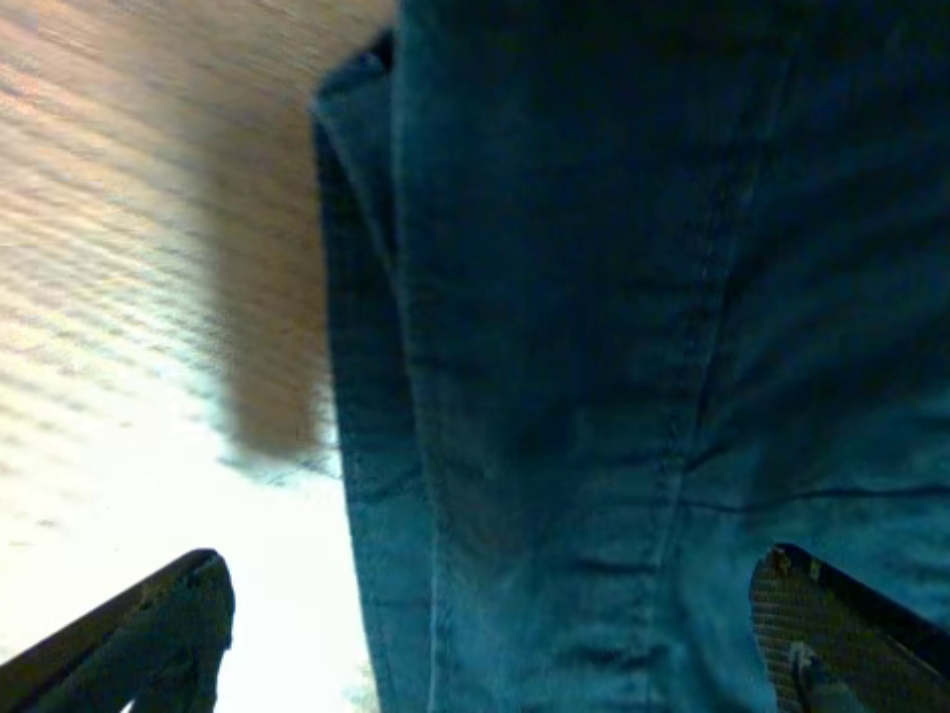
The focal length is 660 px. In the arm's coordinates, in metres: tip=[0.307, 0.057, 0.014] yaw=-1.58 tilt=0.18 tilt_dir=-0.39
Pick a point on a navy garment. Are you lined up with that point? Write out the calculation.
Navy garment: at (727, 218)
Spot straight below the gripper: (479, 489)
Offset right in the image ≈ 0.044 m
Offset up in the image ≈ 0.049 m
Image right, in the arm's axes = (cos(yaw), sin(yaw)) = (cos(-1.58), sin(-1.58)) = (-0.009, -1.000)
Image up, in the arm's axes = (-sin(yaw), cos(yaw)) = (1.000, -0.009)
Move = offset right × image right + offset up × image up = 0.044 × (-0.009, -1.000) + 0.049 × (1.000, -0.009) = (0.049, -0.044) m
New position = tip + move = (0.307, 0.057) + (0.049, -0.044) = (0.356, 0.013) m
Length of the move = √(0.049² + (-0.044)²) = 0.066 m
Lined up (within 0.02 m)? 0.066 ≥ 0.02, so no
